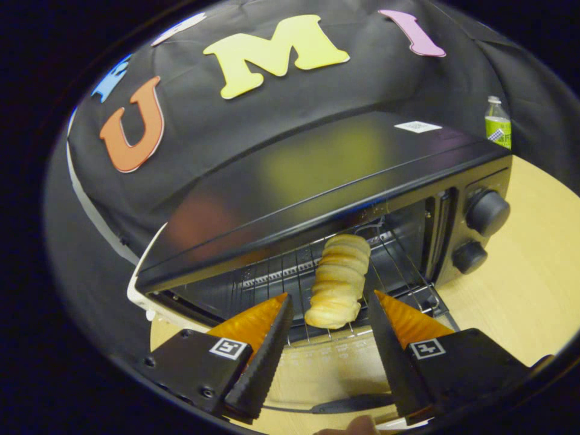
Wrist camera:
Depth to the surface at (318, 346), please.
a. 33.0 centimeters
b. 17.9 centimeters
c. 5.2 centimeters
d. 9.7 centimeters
b.
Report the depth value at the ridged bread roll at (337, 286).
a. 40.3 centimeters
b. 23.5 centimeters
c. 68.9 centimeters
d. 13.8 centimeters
d.
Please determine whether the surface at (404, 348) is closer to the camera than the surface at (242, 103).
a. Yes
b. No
a.
